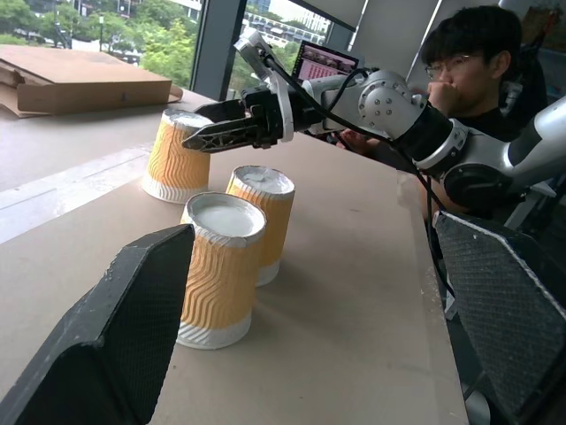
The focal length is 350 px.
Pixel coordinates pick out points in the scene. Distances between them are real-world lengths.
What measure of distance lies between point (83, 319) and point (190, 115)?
34.5cm

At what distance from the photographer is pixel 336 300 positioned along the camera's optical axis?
1.012ft

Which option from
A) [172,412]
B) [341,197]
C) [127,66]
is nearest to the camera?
[172,412]

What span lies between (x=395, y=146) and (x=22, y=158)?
1.301 feet

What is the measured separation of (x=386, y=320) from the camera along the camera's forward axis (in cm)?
30.3

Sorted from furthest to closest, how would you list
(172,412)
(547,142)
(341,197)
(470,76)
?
(470,76), (341,197), (547,142), (172,412)

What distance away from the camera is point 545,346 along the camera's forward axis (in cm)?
6.0

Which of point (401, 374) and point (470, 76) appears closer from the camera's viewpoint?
point (401, 374)

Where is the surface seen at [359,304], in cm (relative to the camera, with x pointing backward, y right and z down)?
(-31.4, 6.8, 8.2)

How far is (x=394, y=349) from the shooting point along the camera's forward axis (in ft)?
0.903

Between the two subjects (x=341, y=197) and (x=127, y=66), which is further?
(x=127, y=66)

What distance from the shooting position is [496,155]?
0.360 meters

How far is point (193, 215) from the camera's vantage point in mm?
213

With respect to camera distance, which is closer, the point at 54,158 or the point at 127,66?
the point at 54,158

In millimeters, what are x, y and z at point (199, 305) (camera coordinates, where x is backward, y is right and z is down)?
(-214, -52, 56)

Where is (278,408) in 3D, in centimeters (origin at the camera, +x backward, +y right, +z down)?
(-20.2, -0.3, 11.4)

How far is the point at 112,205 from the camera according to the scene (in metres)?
0.335

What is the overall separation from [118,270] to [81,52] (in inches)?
28.88

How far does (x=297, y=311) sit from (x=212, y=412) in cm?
11.0

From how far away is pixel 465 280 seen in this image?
0.085 meters

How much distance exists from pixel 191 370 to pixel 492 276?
185 mm

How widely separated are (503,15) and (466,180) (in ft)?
2.273

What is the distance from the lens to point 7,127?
0.407 metres
